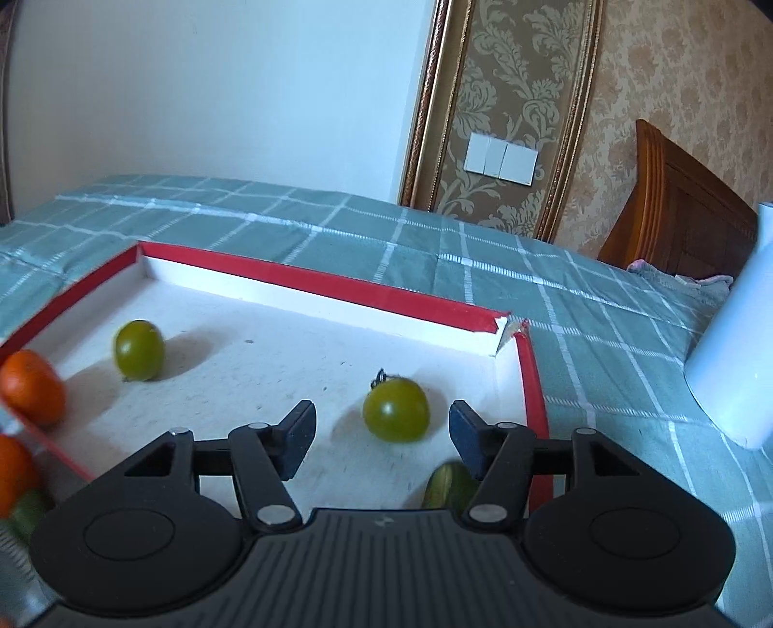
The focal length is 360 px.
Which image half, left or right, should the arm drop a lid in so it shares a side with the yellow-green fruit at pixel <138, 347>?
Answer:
Left.
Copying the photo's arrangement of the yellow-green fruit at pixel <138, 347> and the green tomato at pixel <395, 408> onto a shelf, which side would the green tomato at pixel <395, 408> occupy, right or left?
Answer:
Right.
